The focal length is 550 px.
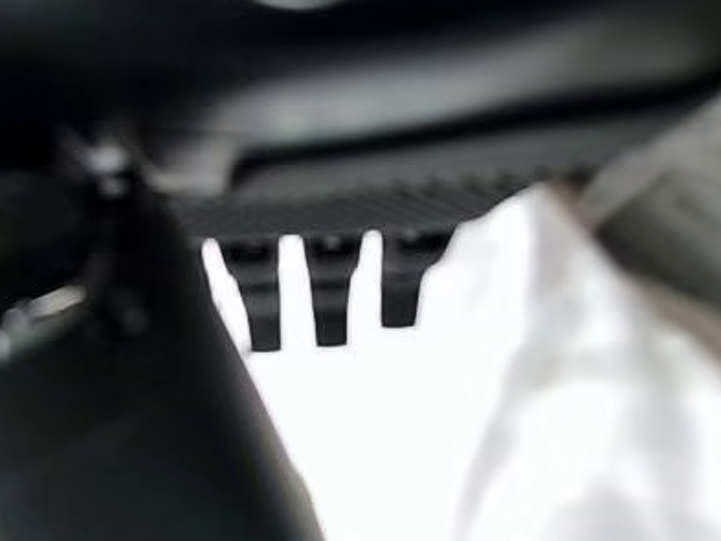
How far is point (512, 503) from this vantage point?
22.3cm

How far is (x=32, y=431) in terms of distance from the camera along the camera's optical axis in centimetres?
5.8

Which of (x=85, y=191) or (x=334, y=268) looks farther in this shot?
(x=334, y=268)

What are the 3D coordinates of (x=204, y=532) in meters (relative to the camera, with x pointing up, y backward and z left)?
(-0.033, -0.065, 0.020)

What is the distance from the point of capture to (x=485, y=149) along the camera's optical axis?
0.06 metres

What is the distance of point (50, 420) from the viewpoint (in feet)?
0.19

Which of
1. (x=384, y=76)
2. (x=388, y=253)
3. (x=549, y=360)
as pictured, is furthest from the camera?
(x=549, y=360)

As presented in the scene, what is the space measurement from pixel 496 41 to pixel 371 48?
12 millimetres

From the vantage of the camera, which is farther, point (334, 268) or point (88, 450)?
point (334, 268)

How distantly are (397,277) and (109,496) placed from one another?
3.52 inches

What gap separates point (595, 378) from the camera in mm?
256

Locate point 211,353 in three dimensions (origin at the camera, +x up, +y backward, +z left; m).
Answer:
(-0.010, -0.067, 0.019)

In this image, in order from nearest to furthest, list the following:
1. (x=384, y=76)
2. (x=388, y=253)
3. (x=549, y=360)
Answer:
1. (x=384, y=76)
2. (x=388, y=253)
3. (x=549, y=360)

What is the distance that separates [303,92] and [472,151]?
0.02m

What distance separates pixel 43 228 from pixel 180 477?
33 mm

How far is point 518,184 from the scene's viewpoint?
0.265 feet

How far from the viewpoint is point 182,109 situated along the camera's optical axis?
56mm

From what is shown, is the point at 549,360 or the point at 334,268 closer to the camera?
the point at 334,268

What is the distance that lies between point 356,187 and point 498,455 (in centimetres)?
20.2

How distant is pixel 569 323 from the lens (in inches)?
11.38

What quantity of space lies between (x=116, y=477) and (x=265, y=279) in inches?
3.03

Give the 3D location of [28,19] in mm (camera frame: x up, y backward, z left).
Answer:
(22, -50, 29)

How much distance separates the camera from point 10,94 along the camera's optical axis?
0.172ft
